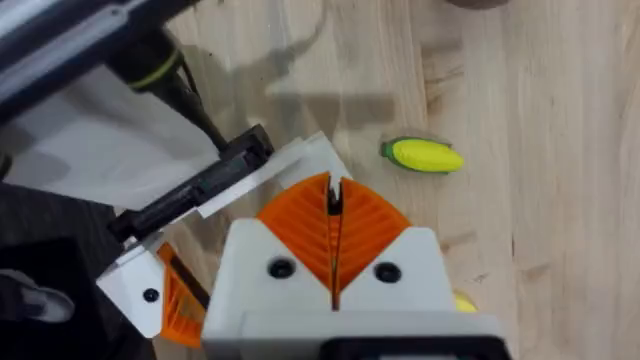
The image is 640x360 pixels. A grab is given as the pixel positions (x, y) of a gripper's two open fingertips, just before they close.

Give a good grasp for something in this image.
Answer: [[415, 178], [425, 129]]

